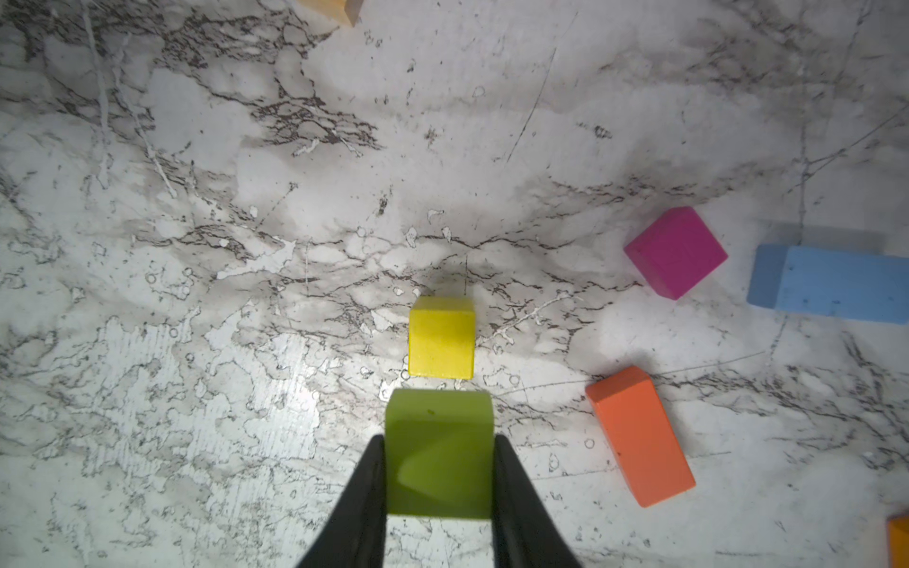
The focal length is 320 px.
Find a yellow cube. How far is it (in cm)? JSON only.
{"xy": [443, 340], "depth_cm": 13.0}
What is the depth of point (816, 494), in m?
0.172
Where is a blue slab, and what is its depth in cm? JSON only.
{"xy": [803, 279], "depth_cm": 14.6}
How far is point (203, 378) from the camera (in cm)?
18.3
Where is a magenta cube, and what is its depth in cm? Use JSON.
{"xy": [677, 253], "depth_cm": 14.8}
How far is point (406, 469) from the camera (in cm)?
8.6
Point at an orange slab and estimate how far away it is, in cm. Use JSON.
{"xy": [623, 397], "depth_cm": 15.6}
